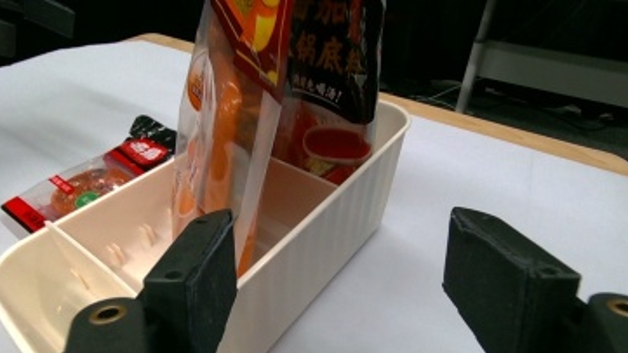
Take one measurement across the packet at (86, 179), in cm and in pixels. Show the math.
Physical span ≈ 14.8 cm
Opposite edges: (19, 223), (167, 128)
Apparent span = √((167 − 19)² + (223 − 128)²) = 176 px
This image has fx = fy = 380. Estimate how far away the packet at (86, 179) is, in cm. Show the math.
Distance from the camera = focal length × physical span / apparent span = 380 × 14.8 / 176 = 32.0 cm
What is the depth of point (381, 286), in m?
0.26
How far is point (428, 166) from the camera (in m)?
0.36
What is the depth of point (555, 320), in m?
0.07
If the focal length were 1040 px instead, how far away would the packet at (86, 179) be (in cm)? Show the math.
Distance from the camera = focal length × physical span / apparent span = 1040 × 14.8 / 176 = 87.5 cm
